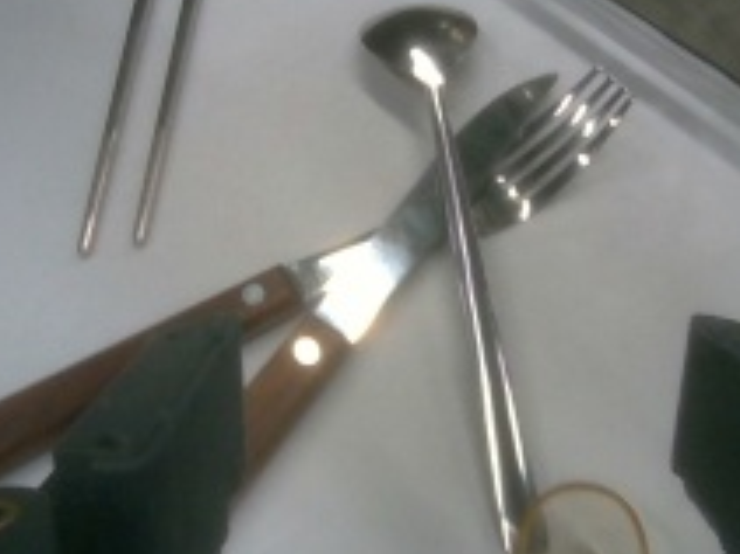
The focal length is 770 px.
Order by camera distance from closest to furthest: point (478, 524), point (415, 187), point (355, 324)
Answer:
point (478, 524) < point (355, 324) < point (415, 187)

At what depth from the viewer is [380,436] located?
0.181m

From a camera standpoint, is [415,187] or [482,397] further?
[415,187]

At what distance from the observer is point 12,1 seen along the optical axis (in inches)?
11.00

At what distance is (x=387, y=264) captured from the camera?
7.84 inches

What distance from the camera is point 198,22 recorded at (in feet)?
0.872

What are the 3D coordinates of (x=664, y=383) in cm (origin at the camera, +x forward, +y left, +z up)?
(18.3, -7.2, -2.6)

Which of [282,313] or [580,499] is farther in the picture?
[282,313]

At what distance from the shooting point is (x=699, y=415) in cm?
9.3

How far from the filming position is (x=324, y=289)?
197 mm

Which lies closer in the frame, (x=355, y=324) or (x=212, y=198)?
(x=355, y=324)

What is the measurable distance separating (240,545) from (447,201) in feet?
0.334

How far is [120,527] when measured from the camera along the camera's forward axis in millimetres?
66

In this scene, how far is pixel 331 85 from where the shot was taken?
245 millimetres

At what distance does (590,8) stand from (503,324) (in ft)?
0.407

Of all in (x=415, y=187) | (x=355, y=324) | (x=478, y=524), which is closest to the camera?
(x=478, y=524)

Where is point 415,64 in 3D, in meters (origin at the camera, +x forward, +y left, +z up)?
(0.236, -0.014, 0.065)

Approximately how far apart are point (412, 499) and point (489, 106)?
11.6 cm

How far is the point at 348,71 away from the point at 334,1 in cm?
3.5

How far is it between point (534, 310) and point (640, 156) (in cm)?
6.1

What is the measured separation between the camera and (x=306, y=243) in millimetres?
213

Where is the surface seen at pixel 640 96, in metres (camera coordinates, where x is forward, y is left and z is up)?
(0.233, -0.083, 0.055)

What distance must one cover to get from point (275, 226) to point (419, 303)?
48 mm
